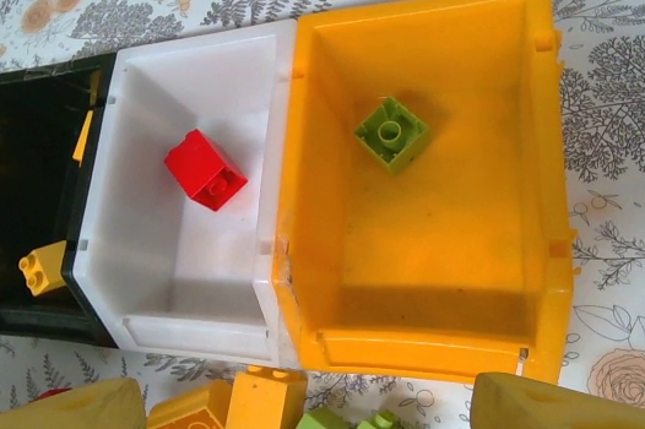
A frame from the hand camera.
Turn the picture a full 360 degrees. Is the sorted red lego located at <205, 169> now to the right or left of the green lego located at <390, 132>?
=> left
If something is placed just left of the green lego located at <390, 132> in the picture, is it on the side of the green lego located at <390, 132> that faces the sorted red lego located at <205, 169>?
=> yes
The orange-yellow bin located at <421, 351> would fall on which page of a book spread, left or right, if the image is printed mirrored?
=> left
